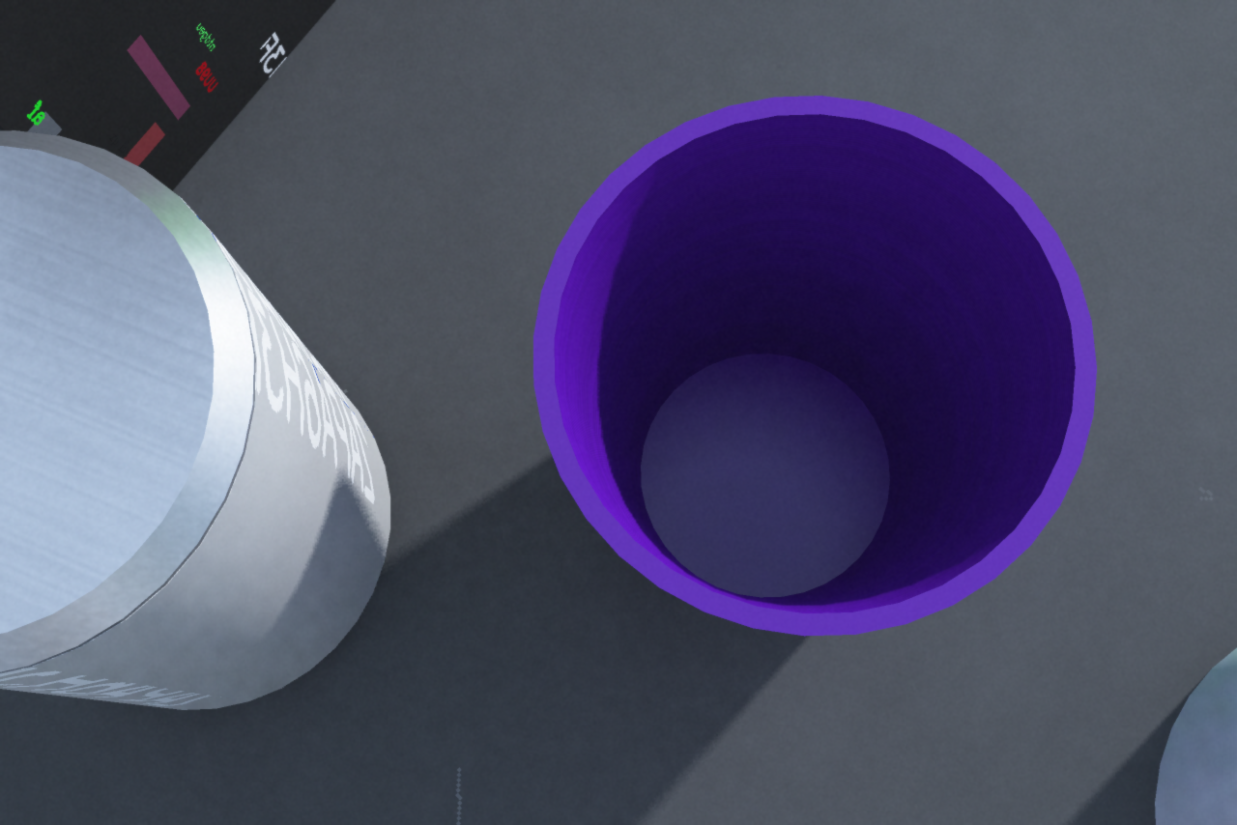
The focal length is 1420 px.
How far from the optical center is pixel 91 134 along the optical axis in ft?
0.881

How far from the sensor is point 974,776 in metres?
0.274

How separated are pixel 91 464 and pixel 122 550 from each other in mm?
12

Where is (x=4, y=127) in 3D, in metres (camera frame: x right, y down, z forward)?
(-0.106, -0.049, 0.246)

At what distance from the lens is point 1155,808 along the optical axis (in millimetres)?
272

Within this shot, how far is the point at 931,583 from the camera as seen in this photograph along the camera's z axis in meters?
0.200

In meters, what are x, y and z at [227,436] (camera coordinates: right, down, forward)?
(-0.050, 0.003, 0.182)

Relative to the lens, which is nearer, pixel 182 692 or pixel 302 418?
pixel 302 418

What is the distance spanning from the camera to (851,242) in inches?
9.55

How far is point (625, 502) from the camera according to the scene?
245mm

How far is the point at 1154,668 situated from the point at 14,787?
0.733ft

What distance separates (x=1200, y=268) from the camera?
0.297 metres

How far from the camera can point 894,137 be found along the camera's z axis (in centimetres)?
21.2

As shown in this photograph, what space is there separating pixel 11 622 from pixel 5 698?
121mm

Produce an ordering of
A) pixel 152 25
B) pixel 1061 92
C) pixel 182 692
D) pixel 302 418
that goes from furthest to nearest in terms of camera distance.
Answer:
pixel 1061 92 > pixel 152 25 > pixel 182 692 > pixel 302 418

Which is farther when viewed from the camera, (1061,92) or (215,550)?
(1061,92)

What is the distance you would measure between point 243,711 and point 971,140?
192 mm
